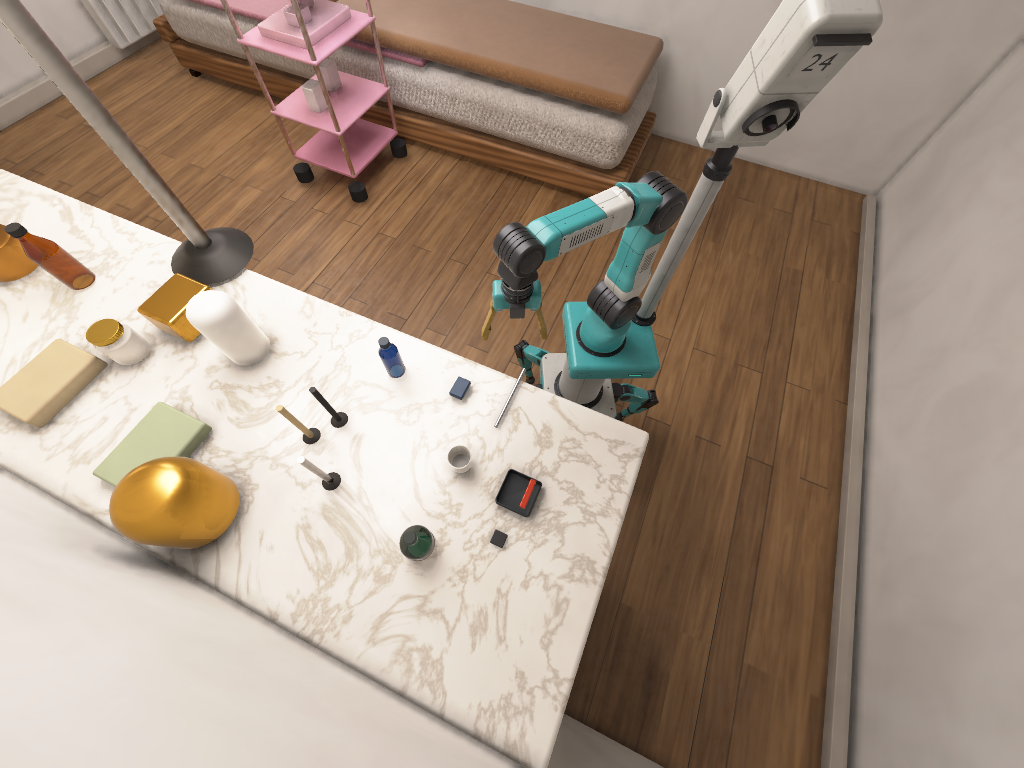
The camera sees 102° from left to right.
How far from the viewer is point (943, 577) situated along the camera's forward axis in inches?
57.39

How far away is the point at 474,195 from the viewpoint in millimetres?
2893

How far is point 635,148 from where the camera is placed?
283.2 centimetres

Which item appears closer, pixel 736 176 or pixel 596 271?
pixel 596 271

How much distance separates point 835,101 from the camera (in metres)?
2.665

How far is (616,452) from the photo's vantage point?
1.127 metres

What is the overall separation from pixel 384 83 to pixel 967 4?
3185 millimetres

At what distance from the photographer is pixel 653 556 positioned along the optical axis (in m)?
1.851

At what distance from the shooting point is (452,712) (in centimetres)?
86.0

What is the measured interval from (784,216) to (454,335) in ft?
8.030

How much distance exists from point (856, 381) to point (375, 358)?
2.472 metres

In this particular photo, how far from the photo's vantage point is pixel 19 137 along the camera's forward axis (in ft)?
9.960

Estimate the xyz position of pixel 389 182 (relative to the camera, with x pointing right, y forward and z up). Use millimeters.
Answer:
(-863, 2929, 1420)

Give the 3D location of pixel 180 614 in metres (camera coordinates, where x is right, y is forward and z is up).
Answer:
(-0.587, 0.736, -0.408)

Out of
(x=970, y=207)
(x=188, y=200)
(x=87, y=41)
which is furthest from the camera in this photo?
(x=87, y=41)

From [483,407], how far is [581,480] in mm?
334

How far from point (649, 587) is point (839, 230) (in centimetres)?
273.9

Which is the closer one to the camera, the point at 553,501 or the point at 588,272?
the point at 553,501

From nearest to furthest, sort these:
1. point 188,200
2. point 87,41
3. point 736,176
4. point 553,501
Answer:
point 553,501 < point 188,200 < point 736,176 < point 87,41

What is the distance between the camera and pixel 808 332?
243.9cm

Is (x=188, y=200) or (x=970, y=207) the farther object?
(x=188, y=200)

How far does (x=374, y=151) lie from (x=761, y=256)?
8.688 ft

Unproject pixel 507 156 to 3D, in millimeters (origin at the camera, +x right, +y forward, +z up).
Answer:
(-31, 2839, 1554)
